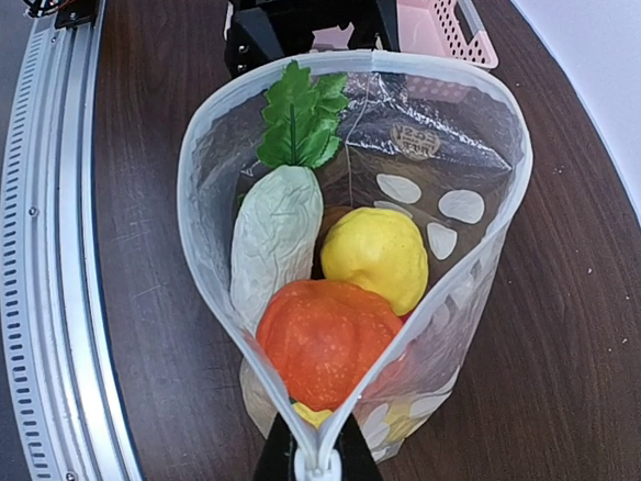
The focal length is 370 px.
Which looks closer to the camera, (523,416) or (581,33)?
(523,416)

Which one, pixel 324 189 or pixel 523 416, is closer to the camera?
pixel 324 189

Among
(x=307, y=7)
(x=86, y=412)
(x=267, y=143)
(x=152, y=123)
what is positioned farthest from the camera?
(x=152, y=123)

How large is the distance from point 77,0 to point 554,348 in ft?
2.65

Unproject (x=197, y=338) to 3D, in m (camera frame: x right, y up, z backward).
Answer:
(-0.110, -0.088, -0.312)

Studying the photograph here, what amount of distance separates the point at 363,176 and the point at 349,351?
4.49 inches

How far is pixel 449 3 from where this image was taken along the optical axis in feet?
1.39

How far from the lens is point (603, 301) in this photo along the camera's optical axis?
375mm

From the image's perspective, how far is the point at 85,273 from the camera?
312mm

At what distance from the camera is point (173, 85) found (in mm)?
387

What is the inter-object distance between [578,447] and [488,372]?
175mm

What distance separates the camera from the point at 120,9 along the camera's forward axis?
42.0 cm

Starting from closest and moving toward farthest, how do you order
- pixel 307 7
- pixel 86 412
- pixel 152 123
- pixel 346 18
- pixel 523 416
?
pixel 307 7 < pixel 346 18 < pixel 86 412 < pixel 523 416 < pixel 152 123

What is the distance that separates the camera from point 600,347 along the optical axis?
0.36 m

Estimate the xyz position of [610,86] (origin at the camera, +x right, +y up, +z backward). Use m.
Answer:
(0.464, 0.241, -0.431)

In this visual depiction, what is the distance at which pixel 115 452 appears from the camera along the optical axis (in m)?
0.27

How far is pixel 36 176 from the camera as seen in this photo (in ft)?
1.08

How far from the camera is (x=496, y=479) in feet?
0.99

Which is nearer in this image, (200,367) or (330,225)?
(330,225)

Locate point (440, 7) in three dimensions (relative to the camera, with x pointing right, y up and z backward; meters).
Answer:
(0.174, 0.333, -0.443)

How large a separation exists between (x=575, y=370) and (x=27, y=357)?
590 mm

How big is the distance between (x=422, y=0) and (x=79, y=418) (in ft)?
2.21

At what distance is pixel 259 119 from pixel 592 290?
0.43m
